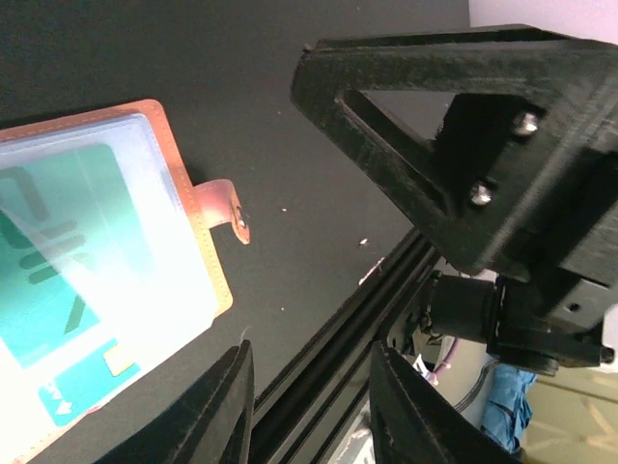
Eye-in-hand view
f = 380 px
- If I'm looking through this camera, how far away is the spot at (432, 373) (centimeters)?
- 43.5 cm
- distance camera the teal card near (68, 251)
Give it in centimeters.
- 13.1 cm
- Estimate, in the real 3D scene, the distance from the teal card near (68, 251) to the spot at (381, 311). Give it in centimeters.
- 26.2 cm
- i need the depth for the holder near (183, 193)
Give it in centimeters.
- 16.8 cm
